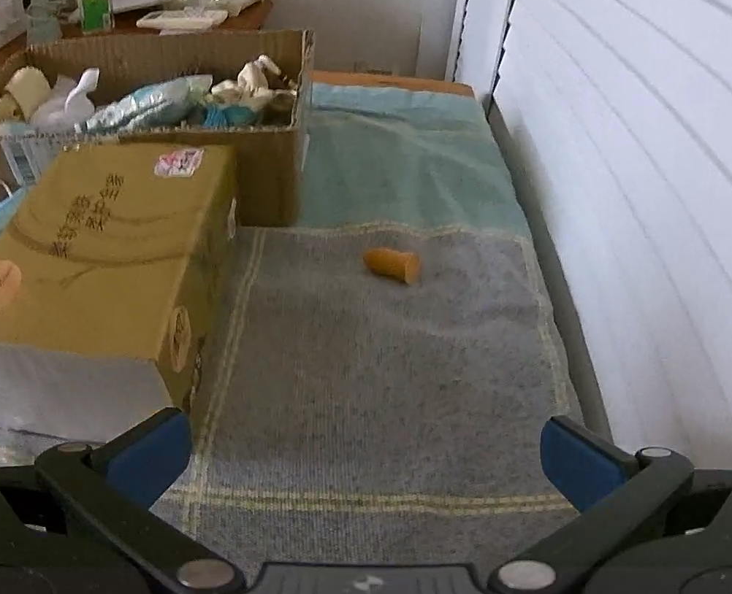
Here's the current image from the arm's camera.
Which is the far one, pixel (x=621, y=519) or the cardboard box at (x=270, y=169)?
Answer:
The cardboard box at (x=270, y=169).
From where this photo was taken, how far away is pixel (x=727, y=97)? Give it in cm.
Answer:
14.9 cm.
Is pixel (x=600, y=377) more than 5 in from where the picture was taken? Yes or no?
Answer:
Yes.
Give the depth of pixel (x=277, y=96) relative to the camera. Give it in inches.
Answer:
11.8 in.
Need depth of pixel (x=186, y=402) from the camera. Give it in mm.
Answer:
189 mm.
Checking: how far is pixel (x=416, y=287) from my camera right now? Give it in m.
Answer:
0.259 m.
